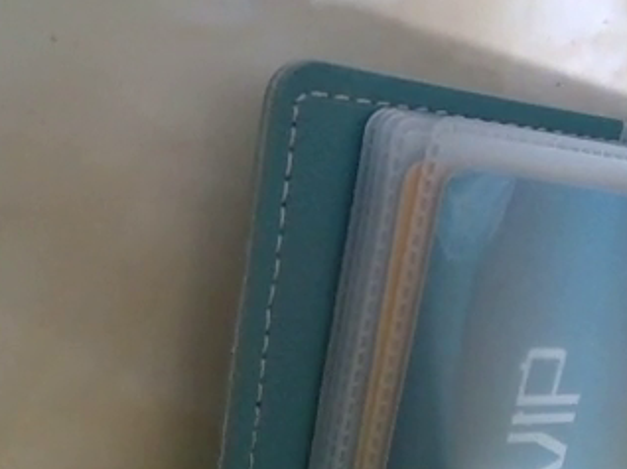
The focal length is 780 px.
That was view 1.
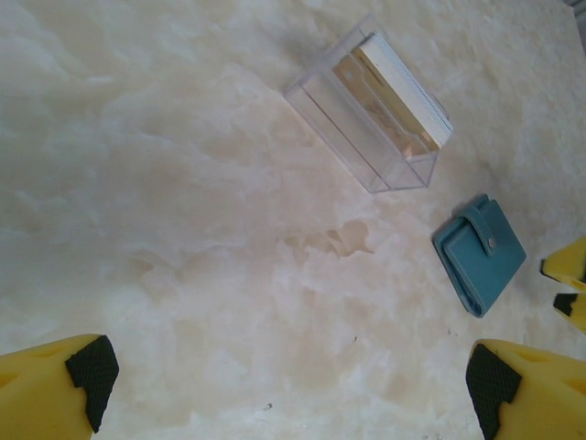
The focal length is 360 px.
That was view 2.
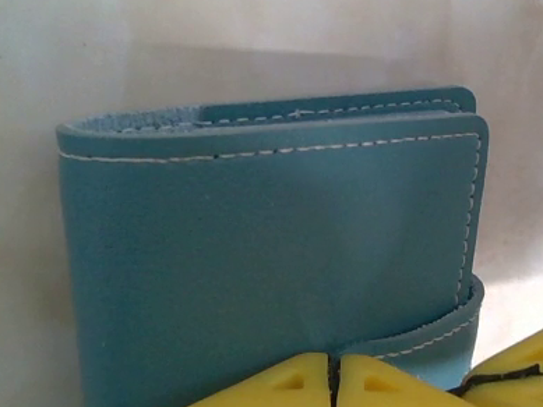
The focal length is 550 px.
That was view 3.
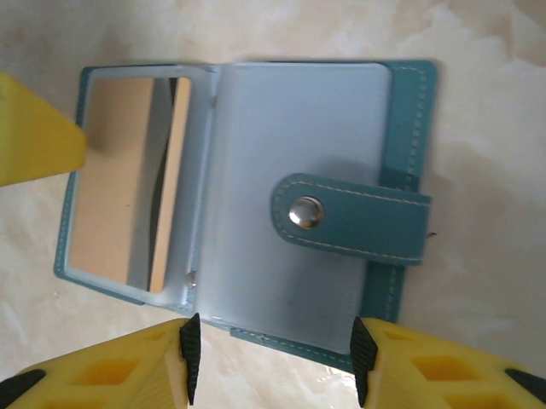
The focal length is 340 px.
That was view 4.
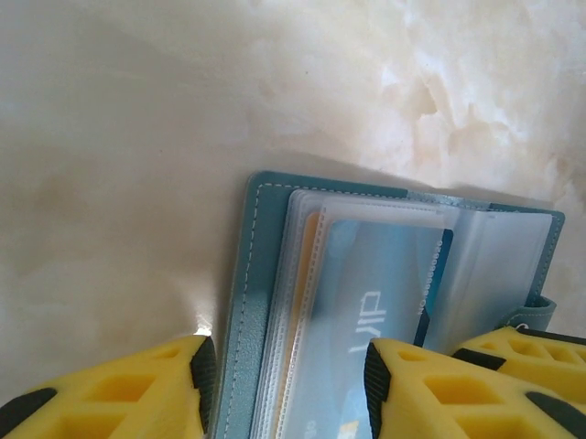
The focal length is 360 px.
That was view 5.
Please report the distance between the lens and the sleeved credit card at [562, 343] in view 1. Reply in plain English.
9.9cm, roughly.
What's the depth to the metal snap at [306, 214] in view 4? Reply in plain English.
It's 10.6cm away.
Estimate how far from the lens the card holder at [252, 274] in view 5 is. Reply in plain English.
I'd say 9.9cm.
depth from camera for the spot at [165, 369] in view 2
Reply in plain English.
I'd estimate 18.8cm.
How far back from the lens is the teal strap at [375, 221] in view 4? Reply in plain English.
I'd say 10.2cm.
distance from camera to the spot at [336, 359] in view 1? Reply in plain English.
The camera is 8.9cm from the spot at [336, 359] in view 1.
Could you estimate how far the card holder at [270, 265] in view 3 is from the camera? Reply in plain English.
The card holder at [270, 265] in view 3 sits about 8.4cm away.
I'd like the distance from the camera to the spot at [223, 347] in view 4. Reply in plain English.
13.5cm, roughly.
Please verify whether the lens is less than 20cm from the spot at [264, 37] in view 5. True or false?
true
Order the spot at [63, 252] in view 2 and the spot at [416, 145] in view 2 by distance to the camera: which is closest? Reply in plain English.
The spot at [63, 252] in view 2 is nearer.
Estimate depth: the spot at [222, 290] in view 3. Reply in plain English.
It's 8.2cm away.
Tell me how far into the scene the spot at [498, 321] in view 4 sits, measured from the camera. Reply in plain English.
Depth: 10.1cm.
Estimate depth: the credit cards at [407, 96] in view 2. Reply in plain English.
It's 23.0cm away.
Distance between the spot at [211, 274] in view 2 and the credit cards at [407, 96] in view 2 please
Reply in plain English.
That's roughly 16.6cm.
